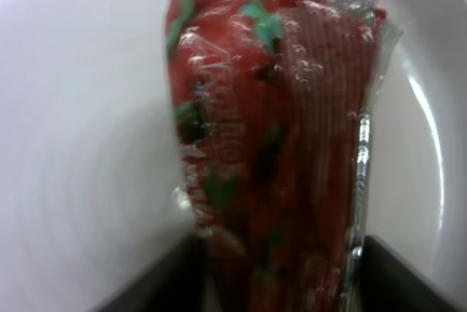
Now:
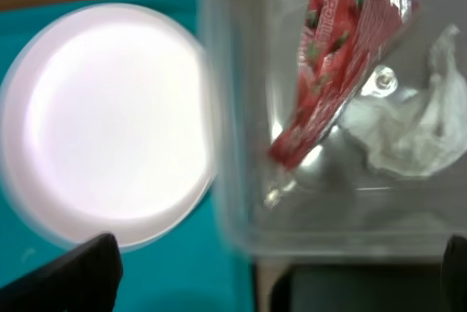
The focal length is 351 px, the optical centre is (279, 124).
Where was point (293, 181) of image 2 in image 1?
out of view
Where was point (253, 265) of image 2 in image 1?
out of view
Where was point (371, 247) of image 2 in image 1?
out of view
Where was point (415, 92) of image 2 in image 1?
out of view
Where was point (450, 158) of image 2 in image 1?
out of view
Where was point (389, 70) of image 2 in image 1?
out of view
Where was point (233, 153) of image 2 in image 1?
out of view
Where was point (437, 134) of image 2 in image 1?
out of view
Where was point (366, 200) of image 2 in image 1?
out of view
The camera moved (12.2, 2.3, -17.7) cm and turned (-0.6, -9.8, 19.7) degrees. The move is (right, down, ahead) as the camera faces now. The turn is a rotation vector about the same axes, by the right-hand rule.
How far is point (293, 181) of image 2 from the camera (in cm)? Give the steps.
In image 1: out of view, so can't triangulate
Estimated depth ≈ 25.9 cm
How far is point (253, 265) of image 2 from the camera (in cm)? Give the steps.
In image 1: out of view, so can't triangulate
Estimated depth ≈ 26.4 cm
